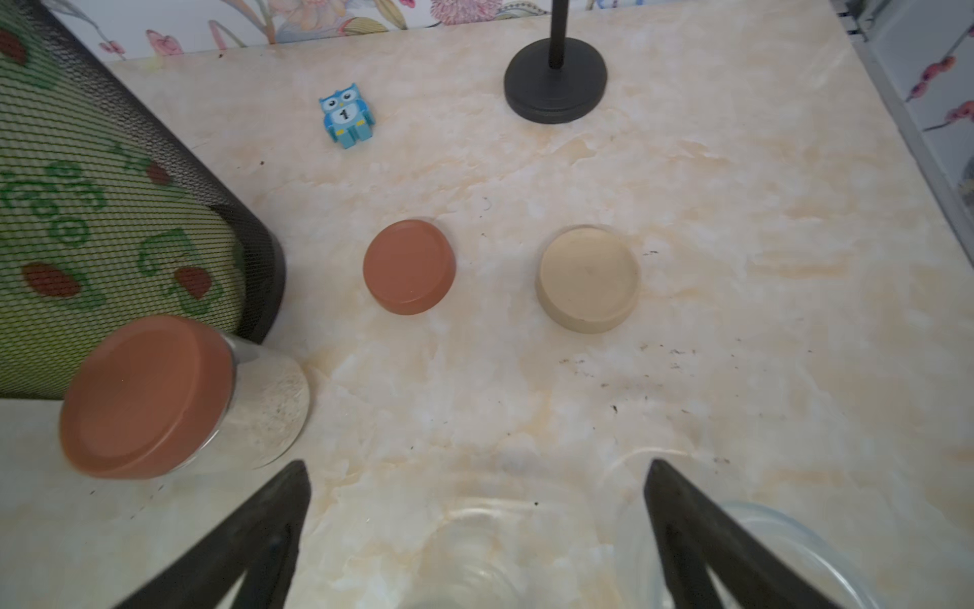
> Please say which is closer to the gripper's fingertips: the jar at (x=184, y=398) or the blue owl block at (x=350, y=121).
the jar
> Judging by depth from the camera, is the blue owl block at (x=350, y=121) farther or closer than the lid at (x=150, y=390)?
farther
> Can you confirm whether the lid at (x=150, y=390) is to the right of the gripper? Return a boolean.
false
> In this photo, which way must the blue owl block at (x=350, y=121) travel vertically to reach the lid at (x=150, y=390): up or down?
down
